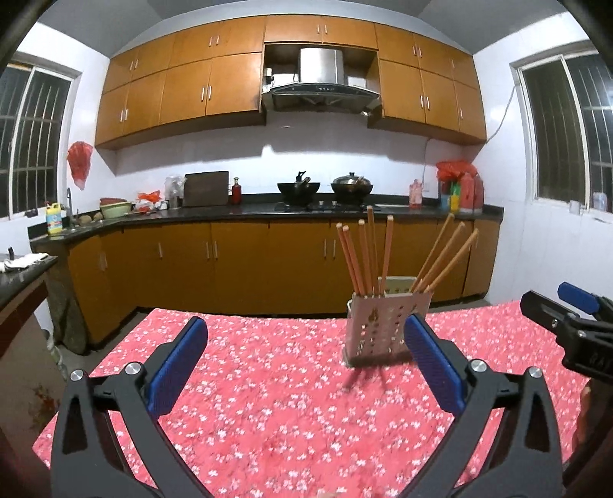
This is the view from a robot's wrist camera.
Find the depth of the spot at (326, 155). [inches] 75.7 inches or so.
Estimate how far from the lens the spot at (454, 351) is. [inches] Around 2.9 inches.
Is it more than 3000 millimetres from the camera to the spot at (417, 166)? no
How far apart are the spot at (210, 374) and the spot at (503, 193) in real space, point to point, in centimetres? Roughly 233.0 centimetres in a straight line.
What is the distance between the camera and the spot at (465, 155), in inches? Around 76.7 inches.
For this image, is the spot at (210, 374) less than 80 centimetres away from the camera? yes
